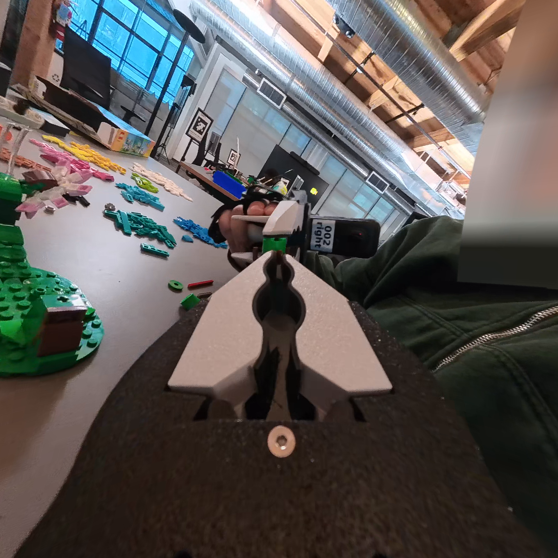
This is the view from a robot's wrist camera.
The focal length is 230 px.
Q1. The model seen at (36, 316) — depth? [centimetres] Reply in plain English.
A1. Maybe 11.9 cm.

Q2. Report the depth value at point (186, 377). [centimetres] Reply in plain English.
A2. 6.6 cm, roughly.

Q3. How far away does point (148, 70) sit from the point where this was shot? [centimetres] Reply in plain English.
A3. 462.8 cm from the camera.

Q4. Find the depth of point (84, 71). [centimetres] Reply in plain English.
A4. Somewhere near 197.5 cm.

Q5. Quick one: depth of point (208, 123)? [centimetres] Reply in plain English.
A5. 270.5 cm from the camera.

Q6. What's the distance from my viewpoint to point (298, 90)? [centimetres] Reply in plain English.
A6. Its depth is about 467.0 cm.

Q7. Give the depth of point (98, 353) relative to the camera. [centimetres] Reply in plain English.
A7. About 14.8 cm.

